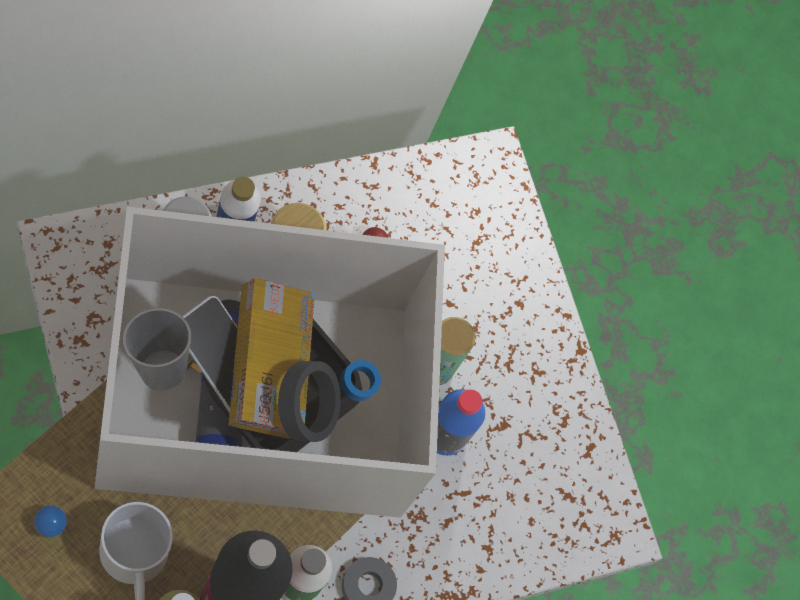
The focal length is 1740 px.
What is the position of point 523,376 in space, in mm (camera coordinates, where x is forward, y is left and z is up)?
(2402, -170, -105)

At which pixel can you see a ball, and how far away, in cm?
[50, 521], 216.7 cm

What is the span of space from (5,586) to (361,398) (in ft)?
3.88

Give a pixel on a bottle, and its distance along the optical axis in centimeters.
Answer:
(458,420), 223.1 centimeters

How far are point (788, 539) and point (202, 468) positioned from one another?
5.410 ft

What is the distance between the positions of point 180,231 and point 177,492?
336 mm

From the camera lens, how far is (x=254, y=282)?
2165 millimetres

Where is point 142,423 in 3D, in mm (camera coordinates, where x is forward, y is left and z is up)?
(2272, 335, -161)

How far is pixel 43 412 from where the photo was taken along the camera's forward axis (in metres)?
3.21

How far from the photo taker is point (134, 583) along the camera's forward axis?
2.18 m

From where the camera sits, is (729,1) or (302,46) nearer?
(302,46)

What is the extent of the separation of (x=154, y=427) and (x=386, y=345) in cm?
33.5

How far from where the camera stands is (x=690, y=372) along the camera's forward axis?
11.468 ft

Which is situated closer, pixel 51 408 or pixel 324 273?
pixel 324 273

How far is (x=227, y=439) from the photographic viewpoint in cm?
222.5

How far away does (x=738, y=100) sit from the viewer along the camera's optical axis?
374.8 centimetres

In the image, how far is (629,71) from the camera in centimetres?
372.2

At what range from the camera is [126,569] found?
2.13 m

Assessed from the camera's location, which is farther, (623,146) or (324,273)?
(623,146)
